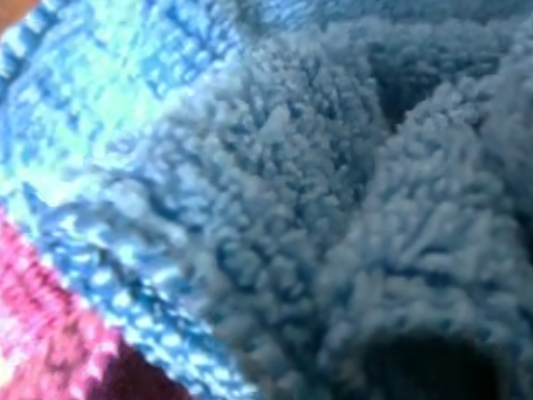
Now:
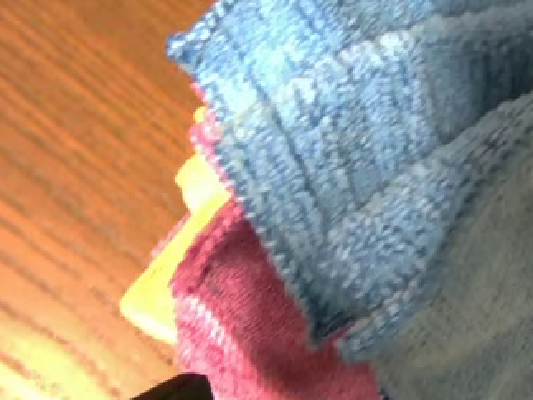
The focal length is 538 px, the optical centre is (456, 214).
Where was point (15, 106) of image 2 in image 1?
out of view
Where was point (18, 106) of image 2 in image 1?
out of view
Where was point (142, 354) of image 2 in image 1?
out of view
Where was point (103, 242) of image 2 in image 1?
out of view
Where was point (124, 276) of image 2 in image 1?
out of view
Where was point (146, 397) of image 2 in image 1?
on the gripper
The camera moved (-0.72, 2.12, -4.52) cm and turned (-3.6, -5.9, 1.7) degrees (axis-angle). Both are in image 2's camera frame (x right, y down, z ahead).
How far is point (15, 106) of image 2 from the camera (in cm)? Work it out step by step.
In image 1: out of view, so can't triangulate
Depth by eye ~ 18.3 cm
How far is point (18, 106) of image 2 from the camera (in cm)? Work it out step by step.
In image 1: out of view, so can't triangulate
Depth by eye ~ 18.4 cm
